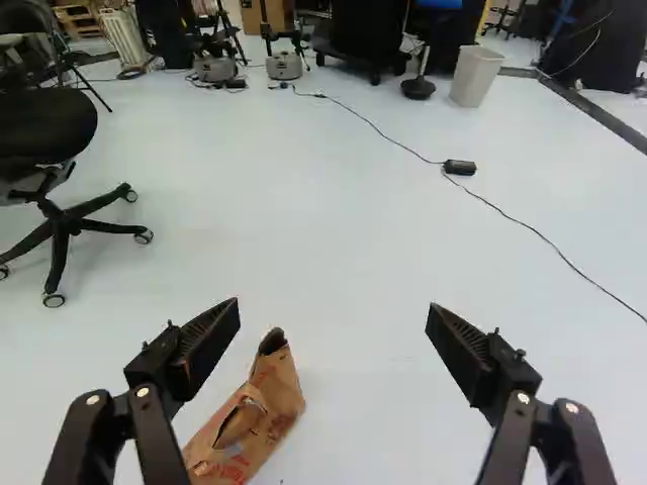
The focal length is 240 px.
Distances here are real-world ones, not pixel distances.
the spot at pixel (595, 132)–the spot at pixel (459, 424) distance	2.85 m.
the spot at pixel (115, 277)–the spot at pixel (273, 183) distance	0.90 m.
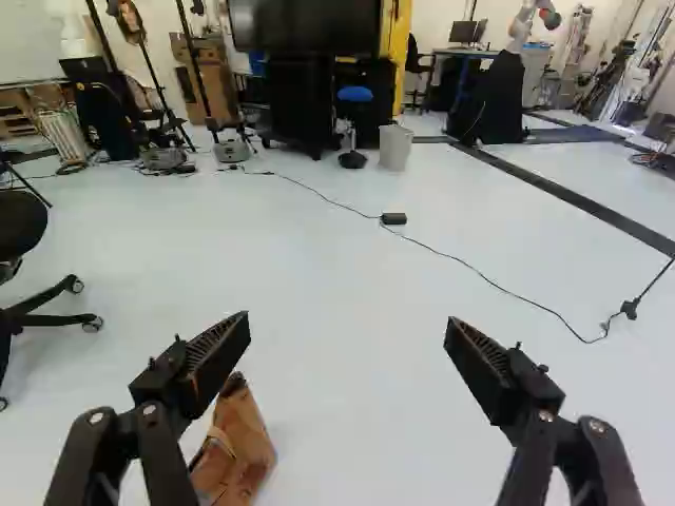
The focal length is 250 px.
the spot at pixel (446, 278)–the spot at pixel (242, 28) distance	2.83 m.
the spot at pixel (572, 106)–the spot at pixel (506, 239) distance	7.75 m.
